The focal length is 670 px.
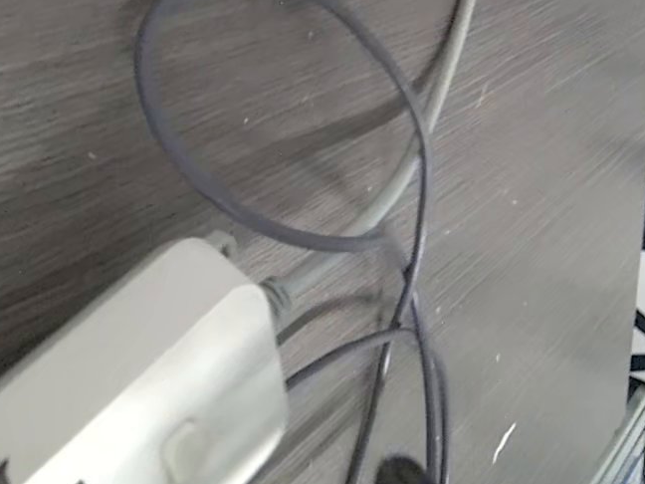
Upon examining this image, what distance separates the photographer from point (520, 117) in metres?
0.423

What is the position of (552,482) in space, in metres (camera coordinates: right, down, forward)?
(0.178, 0.177, 0.639)

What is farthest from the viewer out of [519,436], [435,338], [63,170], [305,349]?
[519,436]

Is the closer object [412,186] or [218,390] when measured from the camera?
[218,390]

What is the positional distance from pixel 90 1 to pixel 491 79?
10.34 inches

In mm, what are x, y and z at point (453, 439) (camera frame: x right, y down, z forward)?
(72, 107, 452)

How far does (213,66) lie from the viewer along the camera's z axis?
0.213 metres

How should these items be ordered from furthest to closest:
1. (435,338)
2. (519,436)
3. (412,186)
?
(519,436) → (435,338) → (412,186)

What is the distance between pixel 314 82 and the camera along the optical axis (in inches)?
10.19

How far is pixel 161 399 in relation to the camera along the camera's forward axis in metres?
0.161

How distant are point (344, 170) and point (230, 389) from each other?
0.446 feet

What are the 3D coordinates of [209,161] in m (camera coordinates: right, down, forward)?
(-0.039, -0.026, 0.223)

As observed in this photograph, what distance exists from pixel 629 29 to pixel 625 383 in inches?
14.02

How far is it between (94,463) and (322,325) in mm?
162

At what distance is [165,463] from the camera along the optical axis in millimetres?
165

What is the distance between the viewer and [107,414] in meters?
0.151

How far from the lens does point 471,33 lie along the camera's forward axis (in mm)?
353

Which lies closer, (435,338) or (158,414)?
(158,414)

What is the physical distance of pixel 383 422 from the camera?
1.219ft

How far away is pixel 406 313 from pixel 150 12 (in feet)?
0.723

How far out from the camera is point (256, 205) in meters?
0.249

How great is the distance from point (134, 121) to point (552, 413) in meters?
0.493

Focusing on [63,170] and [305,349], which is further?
[305,349]
